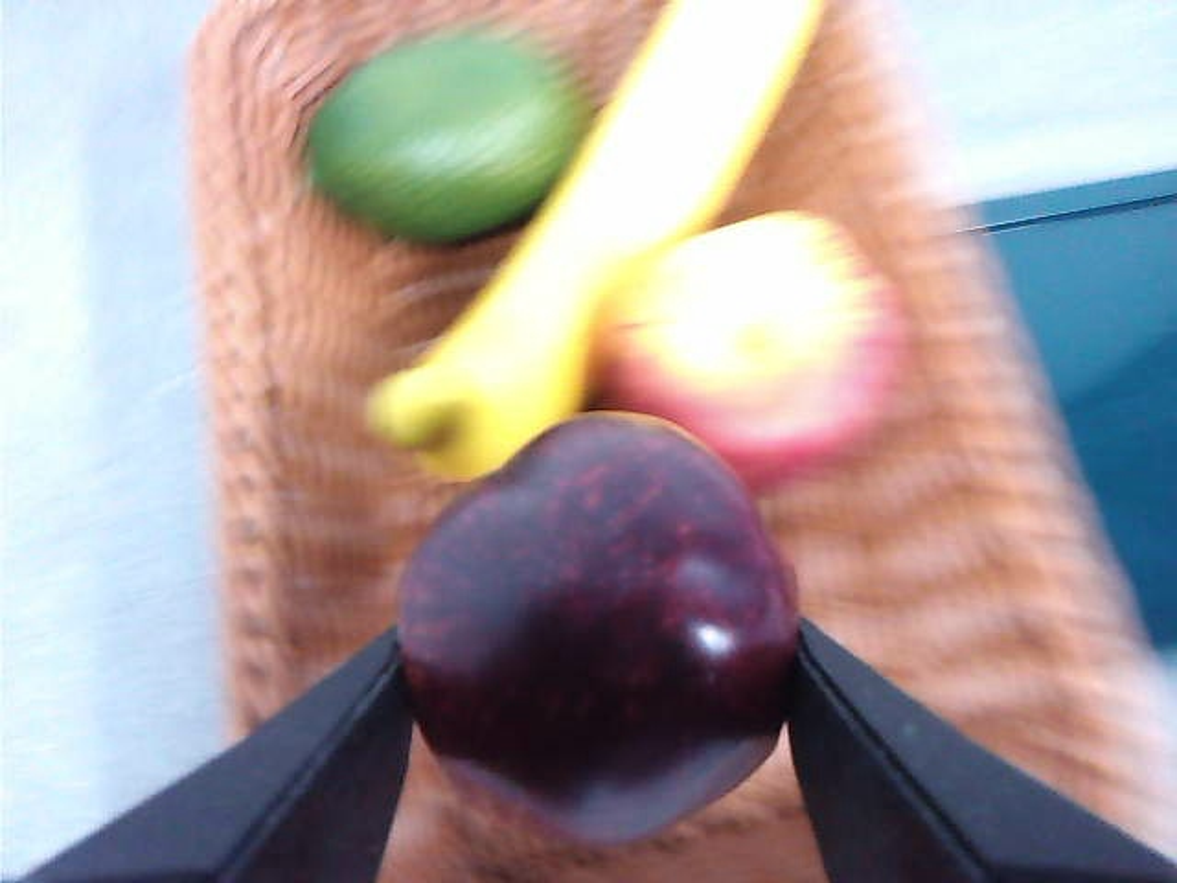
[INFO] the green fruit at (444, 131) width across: 6.3cm
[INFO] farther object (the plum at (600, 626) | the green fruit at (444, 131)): The green fruit
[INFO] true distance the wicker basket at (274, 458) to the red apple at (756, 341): 12.1cm
